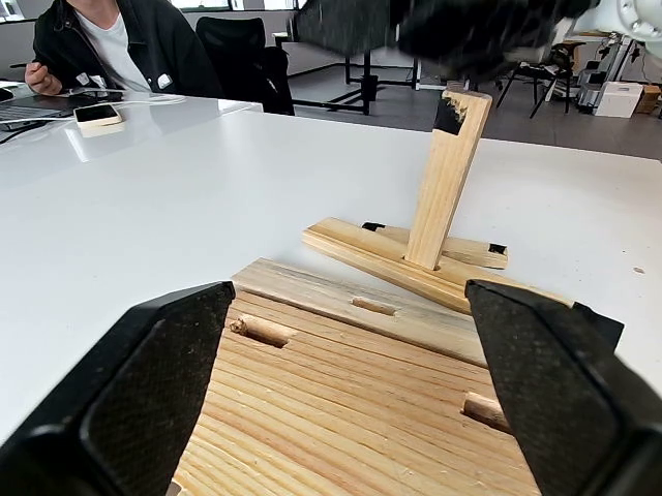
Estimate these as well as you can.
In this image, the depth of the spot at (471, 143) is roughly 183 millimeters.
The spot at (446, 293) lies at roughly 231 millimeters from the camera.
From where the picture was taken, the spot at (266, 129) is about 606 millimeters away.
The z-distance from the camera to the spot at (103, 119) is 630 millimeters.
